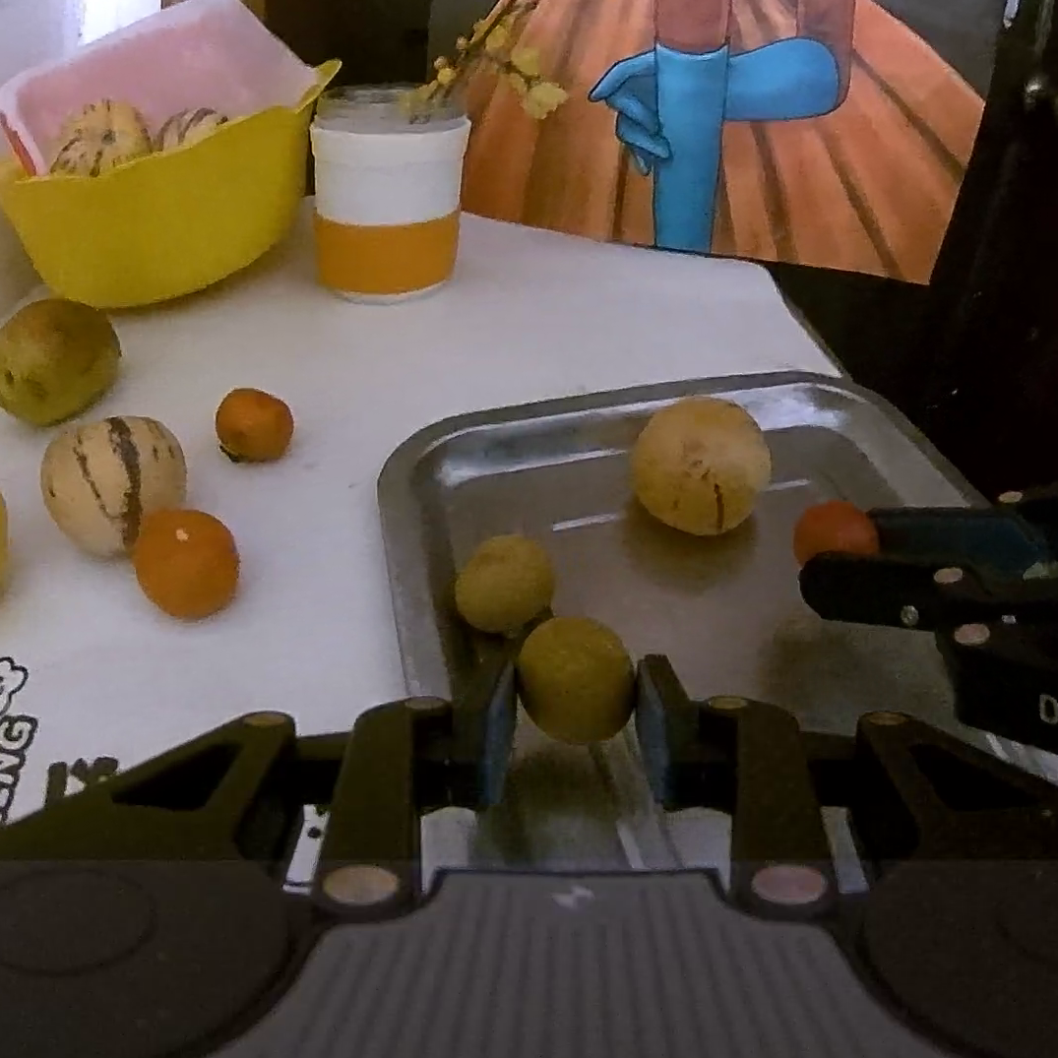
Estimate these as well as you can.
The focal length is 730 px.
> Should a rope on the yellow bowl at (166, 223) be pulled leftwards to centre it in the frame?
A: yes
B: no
B
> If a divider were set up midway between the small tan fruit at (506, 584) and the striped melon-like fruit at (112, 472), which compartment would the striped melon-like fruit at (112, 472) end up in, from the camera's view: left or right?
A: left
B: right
A
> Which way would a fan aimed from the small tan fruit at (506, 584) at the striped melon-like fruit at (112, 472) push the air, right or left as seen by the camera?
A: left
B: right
A
